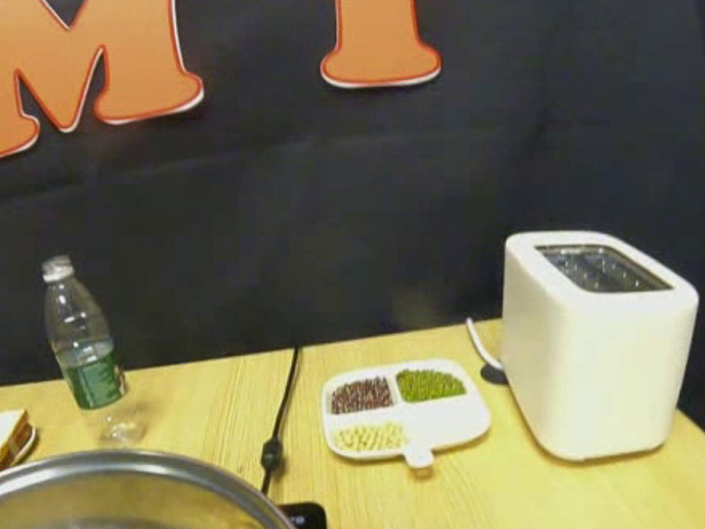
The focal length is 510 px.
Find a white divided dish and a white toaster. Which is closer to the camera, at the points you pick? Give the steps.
White divided dish: pixel (441, 424), depth ~ 47.0 cm
White toaster: pixel (598, 306), depth ~ 32.8 cm
Comparison: 32.8 < 47.0
Answer: white toaster
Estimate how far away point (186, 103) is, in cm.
57.2
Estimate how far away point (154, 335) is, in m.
0.712
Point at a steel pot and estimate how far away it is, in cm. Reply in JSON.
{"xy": [36, 507], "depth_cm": 29.1}
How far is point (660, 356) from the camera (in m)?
0.336
